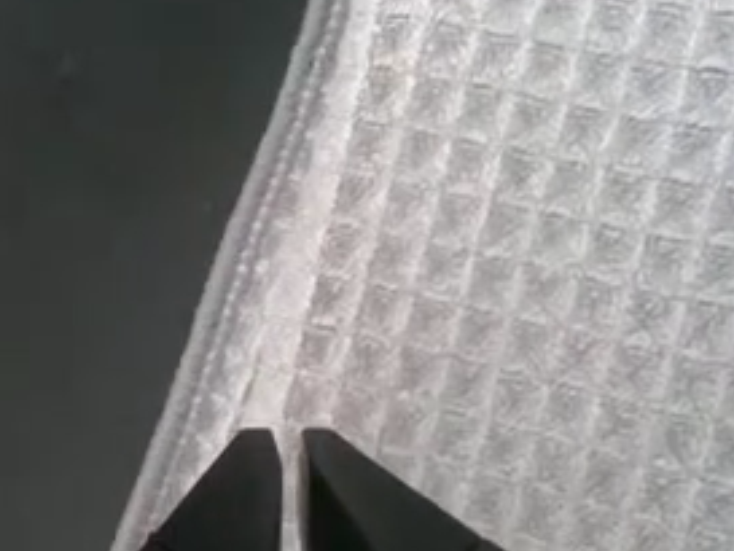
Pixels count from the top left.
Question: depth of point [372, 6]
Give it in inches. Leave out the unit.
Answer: 5.6

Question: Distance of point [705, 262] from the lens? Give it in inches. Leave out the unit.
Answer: 5.1

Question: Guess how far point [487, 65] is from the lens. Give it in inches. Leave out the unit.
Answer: 5.5

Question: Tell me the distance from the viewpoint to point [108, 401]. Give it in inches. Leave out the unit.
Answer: 6.0

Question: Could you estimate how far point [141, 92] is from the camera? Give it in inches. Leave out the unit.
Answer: 6.1

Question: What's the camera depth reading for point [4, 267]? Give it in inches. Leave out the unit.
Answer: 6.3

